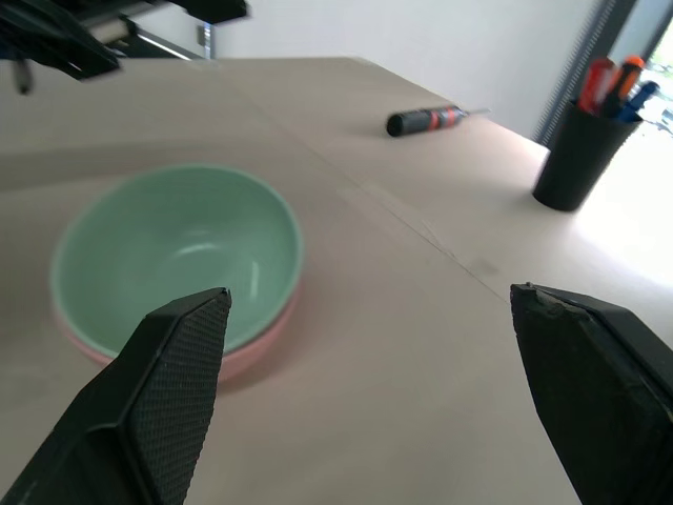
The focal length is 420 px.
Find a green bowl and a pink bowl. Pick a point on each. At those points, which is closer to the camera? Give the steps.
Green bowl: pixel (176, 241), depth: about 28.2 cm
Pink bowl: pixel (237, 362), depth: about 22.3 cm
Comparison: 22.3 < 28.2
Closer: pink bowl
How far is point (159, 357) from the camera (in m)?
0.066
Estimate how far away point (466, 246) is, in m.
0.393
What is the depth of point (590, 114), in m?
0.419
